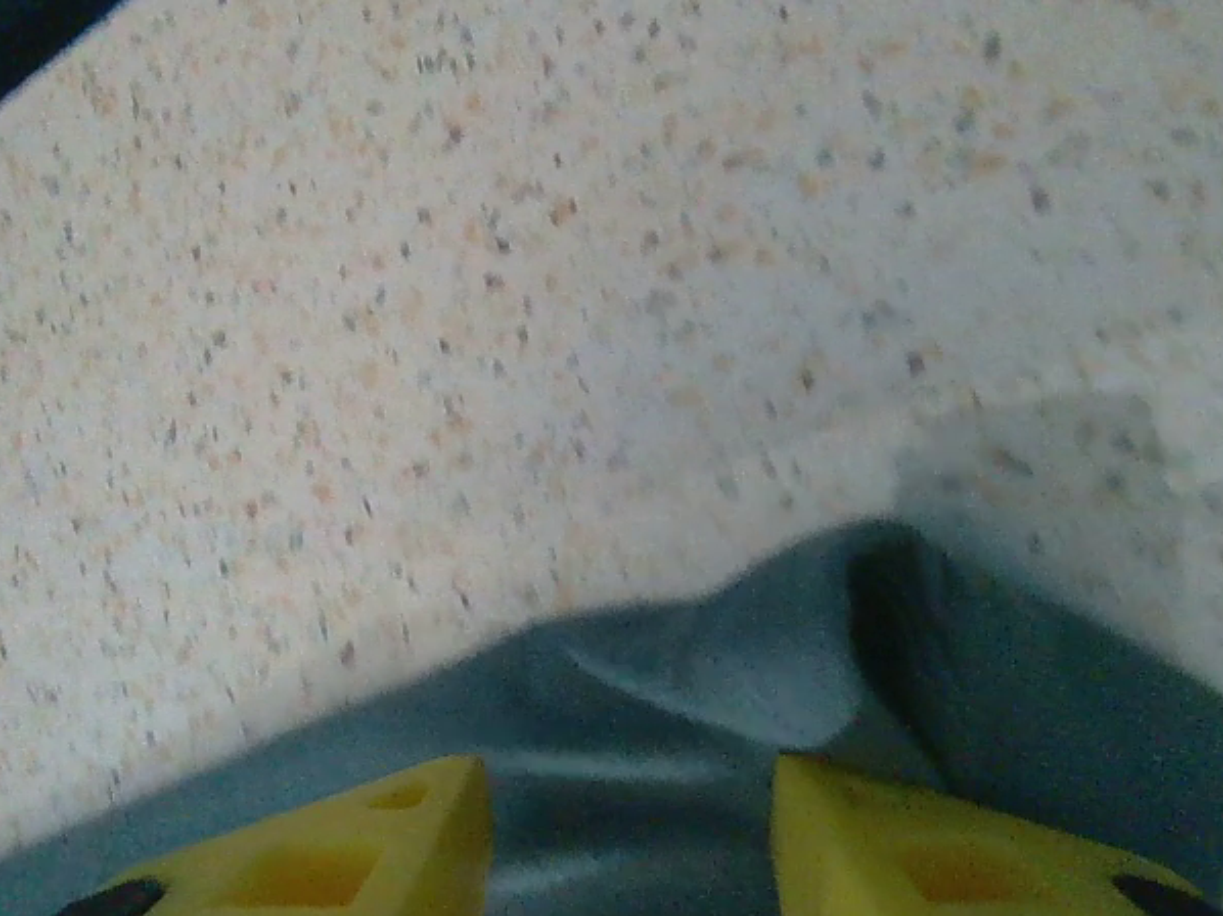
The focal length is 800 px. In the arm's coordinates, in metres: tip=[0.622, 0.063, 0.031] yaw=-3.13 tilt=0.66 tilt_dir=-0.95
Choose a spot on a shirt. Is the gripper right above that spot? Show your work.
Shirt: pixel (780, 655)
Going straight down, the gripper lands at: (661, 775)
Offset right in the image ≈ 0.016 m
Offset up in the image ≈ 0.017 m
Image right, in the arm's axes = (cos(yaw), sin(yaw)) = (cos(-3.13), sin(-3.13)) = (-1.000, -0.012)
Image up, in the arm's axes = (-sin(yaw), cos(yaw)) = (0.012, -1.000)
Move = offset right × image right + offset up × image up = 0.016 × (-1.000, -0.012) + 0.017 × (0.012, -1.000) = (-0.016, -0.017) m
Target = tip + move = (0.622, 0.063) + (-0.016, -0.017) = (0.606, 0.046) m
Distance to move = √((-0.016)² + (-0.017)²) = 0.023 m
Lined up (within 0.02 m)? 0.023 ≥ 0.02, so no
